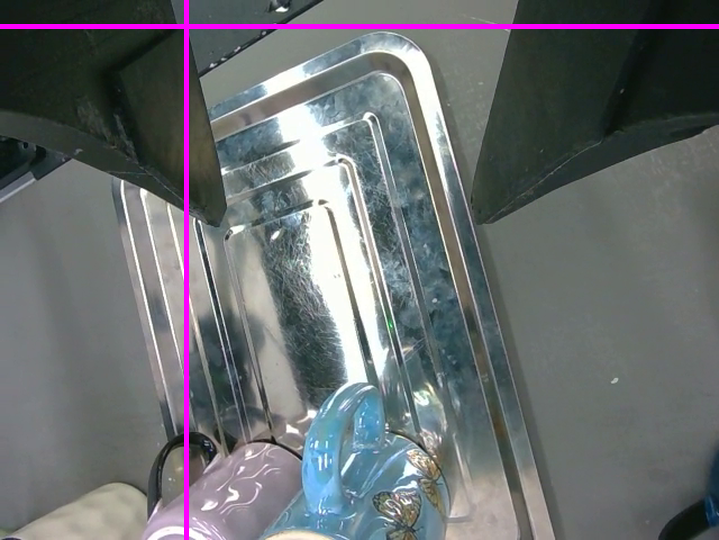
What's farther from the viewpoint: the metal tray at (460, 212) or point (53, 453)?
point (53, 453)
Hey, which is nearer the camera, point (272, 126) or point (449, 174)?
point (449, 174)
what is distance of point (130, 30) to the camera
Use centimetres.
8.4
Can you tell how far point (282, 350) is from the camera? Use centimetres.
31.0
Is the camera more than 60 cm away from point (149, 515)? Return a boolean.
False
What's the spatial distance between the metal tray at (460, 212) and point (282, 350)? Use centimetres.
15.4
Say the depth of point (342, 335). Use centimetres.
29.4
